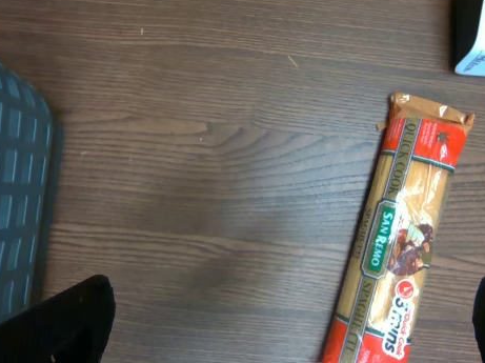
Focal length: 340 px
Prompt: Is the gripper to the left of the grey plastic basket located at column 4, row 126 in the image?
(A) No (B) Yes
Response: A

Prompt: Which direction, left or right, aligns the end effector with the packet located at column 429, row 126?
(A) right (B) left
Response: A

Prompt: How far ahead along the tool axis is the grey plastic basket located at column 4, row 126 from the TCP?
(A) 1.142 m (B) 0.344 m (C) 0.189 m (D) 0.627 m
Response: C

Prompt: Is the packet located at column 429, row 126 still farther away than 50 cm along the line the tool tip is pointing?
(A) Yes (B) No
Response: B

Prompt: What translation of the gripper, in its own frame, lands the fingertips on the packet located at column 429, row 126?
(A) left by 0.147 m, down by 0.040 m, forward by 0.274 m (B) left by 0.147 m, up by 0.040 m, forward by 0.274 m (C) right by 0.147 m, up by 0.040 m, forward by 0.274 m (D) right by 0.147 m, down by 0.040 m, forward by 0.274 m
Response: D

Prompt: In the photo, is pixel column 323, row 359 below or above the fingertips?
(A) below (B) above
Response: A

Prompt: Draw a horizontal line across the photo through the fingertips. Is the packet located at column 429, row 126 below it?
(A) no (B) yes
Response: A

